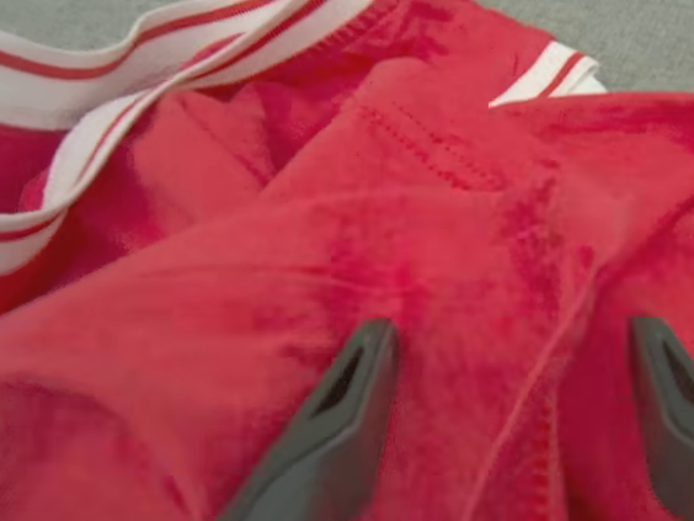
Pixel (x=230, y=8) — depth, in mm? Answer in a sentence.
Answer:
Relative to the camera, pixel (x=230, y=8) sits at a depth of 198 millimeters.
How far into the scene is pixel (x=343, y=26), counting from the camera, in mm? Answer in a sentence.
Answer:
The depth of pixel (x=343, y=26) is 187 millimeters.
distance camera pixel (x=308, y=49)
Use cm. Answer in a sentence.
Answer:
The depth of pixel (x=308, y=49) is 18.5 centimeters.
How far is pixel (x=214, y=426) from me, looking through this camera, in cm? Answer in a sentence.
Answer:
Pixel (x=214, y=426) appears at a camera distance of 9.7 centimeters.
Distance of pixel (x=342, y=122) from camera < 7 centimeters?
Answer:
No
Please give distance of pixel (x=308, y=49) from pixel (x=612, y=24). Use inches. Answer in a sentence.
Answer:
The vector from pixel (x=308, y=49) to pixel (x=612, y=24) has a length of 3.8 inches.
